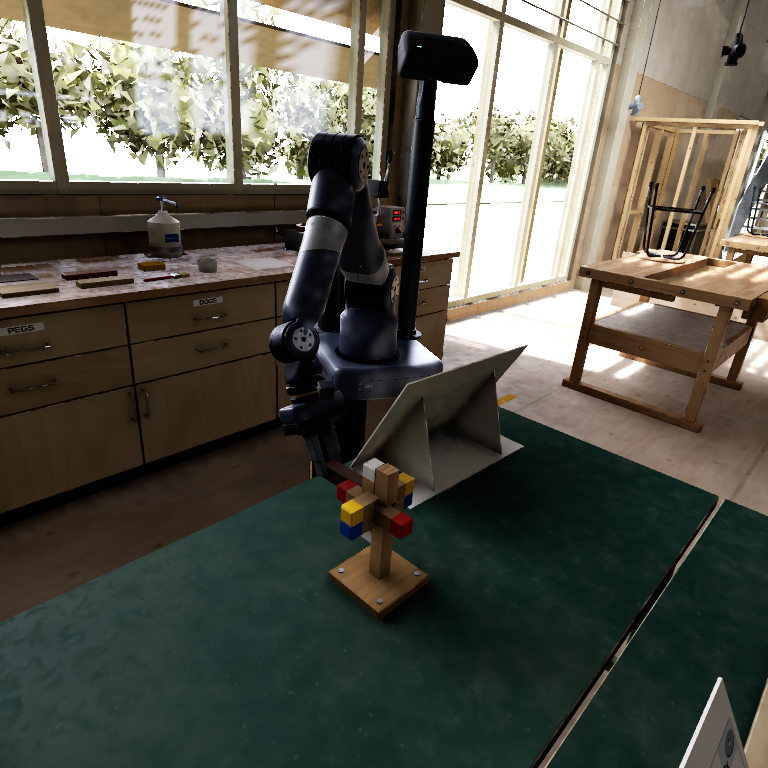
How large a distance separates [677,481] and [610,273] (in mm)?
2433

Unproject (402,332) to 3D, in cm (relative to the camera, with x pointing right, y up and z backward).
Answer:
(5.1, 14.2, -148.0)

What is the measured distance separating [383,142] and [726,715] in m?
4.000

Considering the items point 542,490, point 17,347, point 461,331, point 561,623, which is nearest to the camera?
point 561,623

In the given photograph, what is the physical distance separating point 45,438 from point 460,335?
3424 mm

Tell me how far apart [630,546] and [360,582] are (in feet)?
1.768

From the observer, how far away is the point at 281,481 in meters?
2.512

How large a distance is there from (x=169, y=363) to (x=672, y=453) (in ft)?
8.838

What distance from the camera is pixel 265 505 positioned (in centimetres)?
107.5

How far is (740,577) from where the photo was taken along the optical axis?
38.54 inches

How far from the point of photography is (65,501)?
2244mm

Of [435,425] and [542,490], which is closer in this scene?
[542,490]

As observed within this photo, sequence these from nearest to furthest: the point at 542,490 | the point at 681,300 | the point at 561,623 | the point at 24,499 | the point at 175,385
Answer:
the point at 561,623 < the point at 542,490 < the point at 24,499 < the point at 175,385 < the point at 681,300

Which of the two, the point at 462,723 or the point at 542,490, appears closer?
the point at 462,723

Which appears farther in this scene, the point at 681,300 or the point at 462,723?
the point at 681,300

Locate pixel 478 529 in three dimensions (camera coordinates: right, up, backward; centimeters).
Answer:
(18.5, -28.5, -105.3)

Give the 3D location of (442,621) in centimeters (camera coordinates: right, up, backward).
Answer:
(9.1, -37.0, -83.8)

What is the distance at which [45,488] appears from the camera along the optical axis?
6.883ft

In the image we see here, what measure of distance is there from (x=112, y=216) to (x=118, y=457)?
3.997 ft

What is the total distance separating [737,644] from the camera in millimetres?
837

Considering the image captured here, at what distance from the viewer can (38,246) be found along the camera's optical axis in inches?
98.77

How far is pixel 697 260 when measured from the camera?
4.125 meters

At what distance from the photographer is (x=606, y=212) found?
272.45 inches
